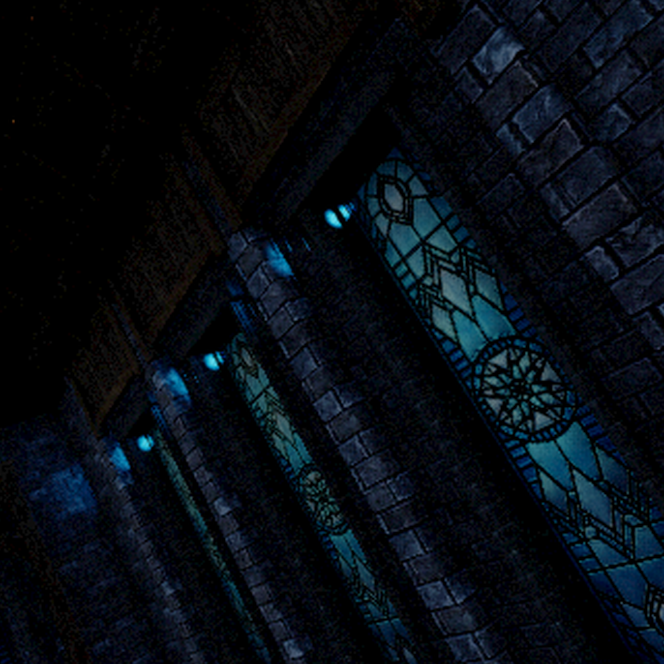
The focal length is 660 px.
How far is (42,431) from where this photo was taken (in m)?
12.1

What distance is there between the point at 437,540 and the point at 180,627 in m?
6.27

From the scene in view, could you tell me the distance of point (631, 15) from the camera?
13.5 feet

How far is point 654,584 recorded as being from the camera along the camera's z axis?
207 inches

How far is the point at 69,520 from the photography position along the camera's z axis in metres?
11.6

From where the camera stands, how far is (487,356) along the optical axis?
19.0ft

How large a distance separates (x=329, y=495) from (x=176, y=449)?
292 centimetres

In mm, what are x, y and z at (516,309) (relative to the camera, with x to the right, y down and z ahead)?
(1335, -141, 5515)

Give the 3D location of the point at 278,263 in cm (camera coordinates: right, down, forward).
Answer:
(-61, -66, 681)

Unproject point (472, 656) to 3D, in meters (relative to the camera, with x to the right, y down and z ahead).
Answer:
(1.16, 2.86, 5.96)

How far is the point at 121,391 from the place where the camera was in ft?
32.5

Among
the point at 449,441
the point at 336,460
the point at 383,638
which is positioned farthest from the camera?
the point at 383,638

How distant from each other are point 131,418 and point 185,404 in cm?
181

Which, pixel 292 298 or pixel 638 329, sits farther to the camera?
pixel 292 298

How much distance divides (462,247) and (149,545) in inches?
301

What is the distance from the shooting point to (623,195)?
169 inches

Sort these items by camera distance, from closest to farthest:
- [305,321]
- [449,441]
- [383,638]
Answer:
1. [449,441]
2. [305,321]
3. [383,638]

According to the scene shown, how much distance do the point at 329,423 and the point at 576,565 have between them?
2.35 metres

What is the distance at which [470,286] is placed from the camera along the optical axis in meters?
5.75

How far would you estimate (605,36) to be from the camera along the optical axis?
4.24 m

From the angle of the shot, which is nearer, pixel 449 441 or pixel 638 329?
pixel 638 329

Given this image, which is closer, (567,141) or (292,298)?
(567,141)

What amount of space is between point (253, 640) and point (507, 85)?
844cm
